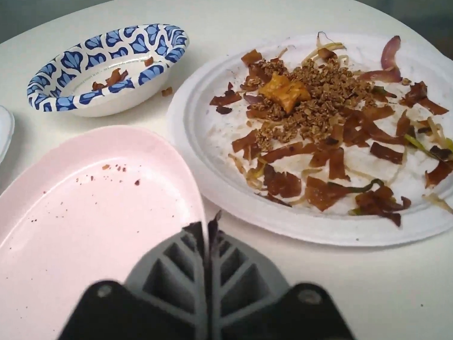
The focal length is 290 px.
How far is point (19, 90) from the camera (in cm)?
39.9
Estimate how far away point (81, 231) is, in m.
0.19
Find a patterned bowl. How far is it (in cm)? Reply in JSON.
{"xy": [143, 50], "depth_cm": 37.0}
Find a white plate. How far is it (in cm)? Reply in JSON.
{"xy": [202, 133], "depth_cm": 24.3}
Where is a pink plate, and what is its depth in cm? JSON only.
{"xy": [114, 191], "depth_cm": 19.3}
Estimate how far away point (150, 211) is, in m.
0.17
